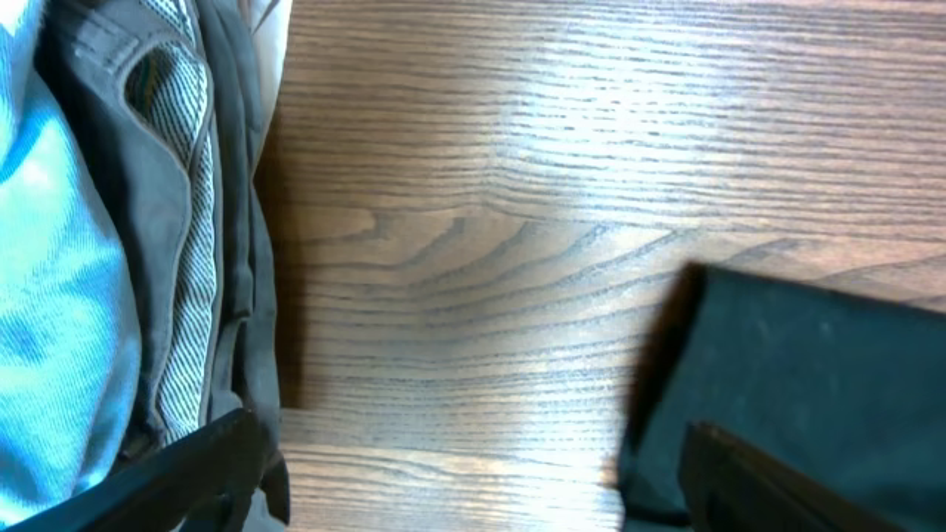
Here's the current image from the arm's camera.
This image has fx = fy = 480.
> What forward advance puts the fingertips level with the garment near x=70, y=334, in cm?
3.9
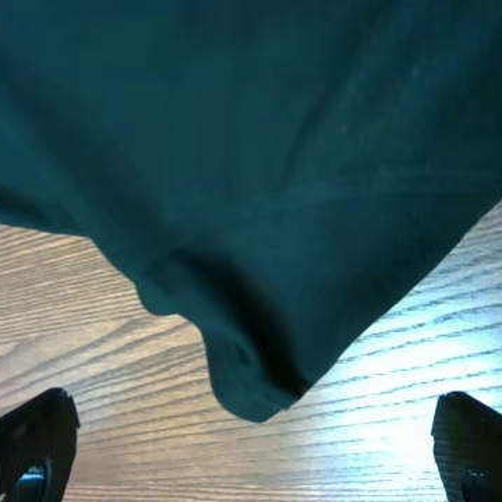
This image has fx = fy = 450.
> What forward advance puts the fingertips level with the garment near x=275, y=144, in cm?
12.8
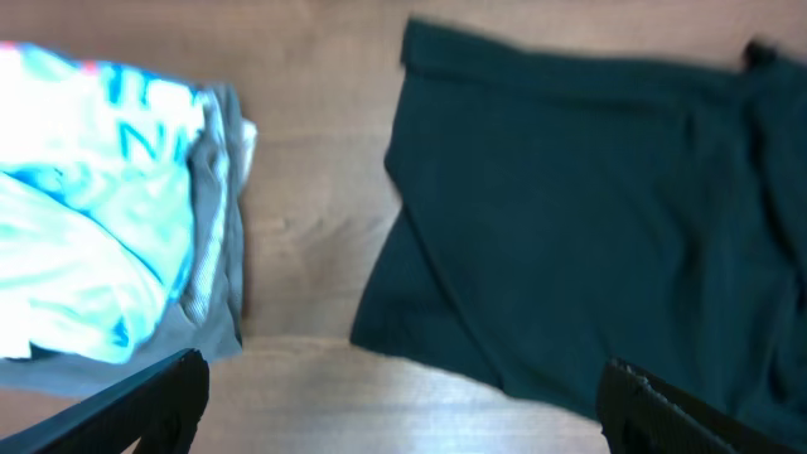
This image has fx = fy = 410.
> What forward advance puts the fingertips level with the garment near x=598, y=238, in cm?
31.4
